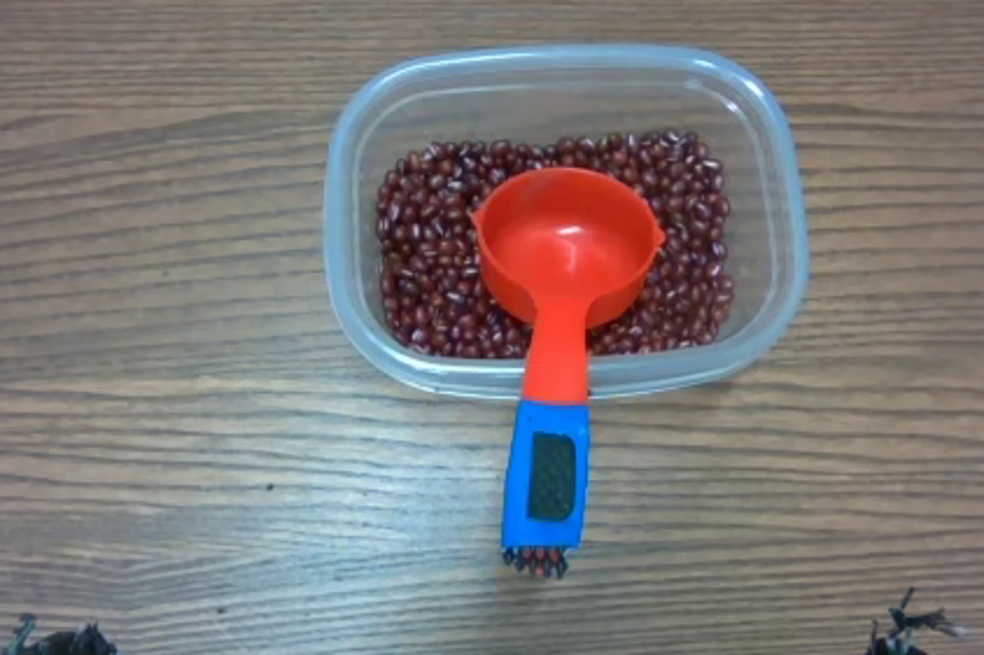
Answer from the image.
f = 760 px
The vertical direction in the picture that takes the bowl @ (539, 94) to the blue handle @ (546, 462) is down.
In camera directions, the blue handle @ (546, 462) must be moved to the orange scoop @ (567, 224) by 1.4 cm right, 8.6 cm up and 7.6 cm forward.
